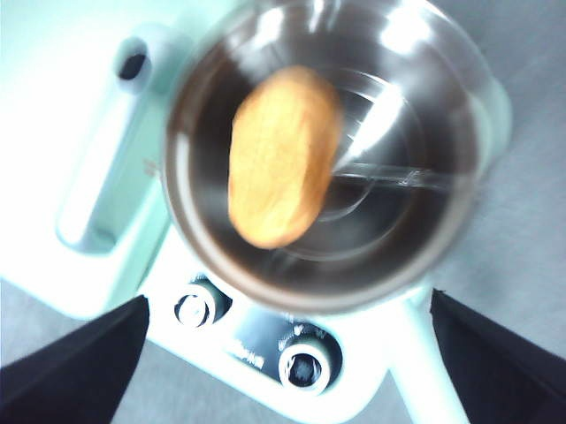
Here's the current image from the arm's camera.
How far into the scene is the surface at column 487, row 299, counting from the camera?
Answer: The camera is 0.313 metres from the surface at column 487, row 299.
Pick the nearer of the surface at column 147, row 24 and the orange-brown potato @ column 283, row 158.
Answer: The orange-brown potato @ column 283, row 158 is closer.
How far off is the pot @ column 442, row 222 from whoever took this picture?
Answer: The camera is 0.186 metres from the pot @ column 442, row 222.
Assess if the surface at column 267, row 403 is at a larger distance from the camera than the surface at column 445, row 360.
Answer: Yes.
